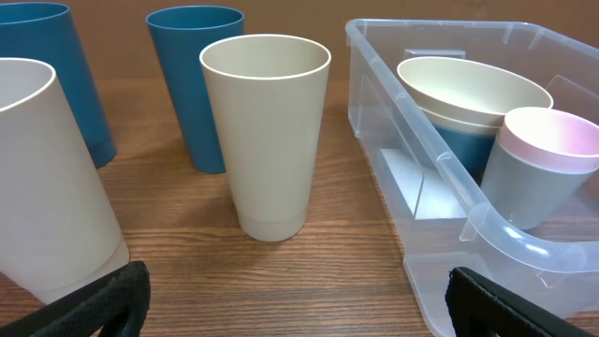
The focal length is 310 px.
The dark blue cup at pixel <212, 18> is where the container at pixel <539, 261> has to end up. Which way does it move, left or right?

left

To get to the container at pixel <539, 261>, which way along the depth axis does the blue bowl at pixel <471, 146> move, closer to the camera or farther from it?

closer

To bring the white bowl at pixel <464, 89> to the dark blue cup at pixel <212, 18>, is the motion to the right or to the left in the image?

left

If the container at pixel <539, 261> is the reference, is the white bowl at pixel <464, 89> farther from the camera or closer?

farther

